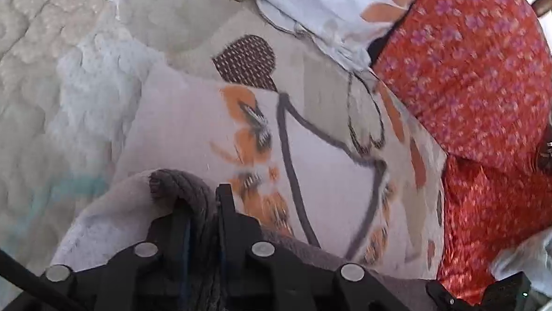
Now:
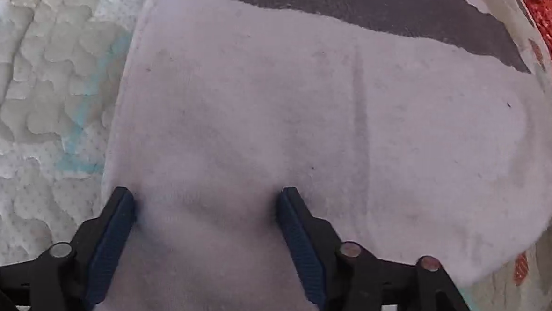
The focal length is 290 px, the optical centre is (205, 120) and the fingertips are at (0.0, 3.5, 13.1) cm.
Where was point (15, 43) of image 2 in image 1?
out of view
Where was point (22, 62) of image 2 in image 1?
out of view
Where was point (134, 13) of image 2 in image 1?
[86, 151]
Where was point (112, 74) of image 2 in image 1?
[43, 225]
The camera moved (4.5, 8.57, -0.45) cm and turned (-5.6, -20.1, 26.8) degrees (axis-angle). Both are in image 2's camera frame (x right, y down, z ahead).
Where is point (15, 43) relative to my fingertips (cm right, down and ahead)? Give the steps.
In image 1: out of view, so can't triangulate
Depth by eye ≈ 15.2 cm
Right of the camera ≈ -12.2 cm
Down from the camera ≈ -4.9 cm
Offset = (right, down, depth) - fingertips = (-12.2, -4.9, 15.2) - (0.0, 3.5, 13.1) = (-12.2, -8.4, 2.1) cm
Is that point where the fingertips would close? no
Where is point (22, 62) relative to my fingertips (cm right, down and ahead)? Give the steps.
In image 1: out of view, so can't triangulate
Depth by eye ≈ 14.9 cm
Right of the camera ≈ -11.1 cm
Down from the camera ≈ -3.5 cm
Offset = (right, down, depth) - fingertips = (-11.1, -3.5, 14.9) - (0.0, 3.5, 13.1) = (-11.1, -7.0, 1.8) cm
Is that point where the fingertips would close? no
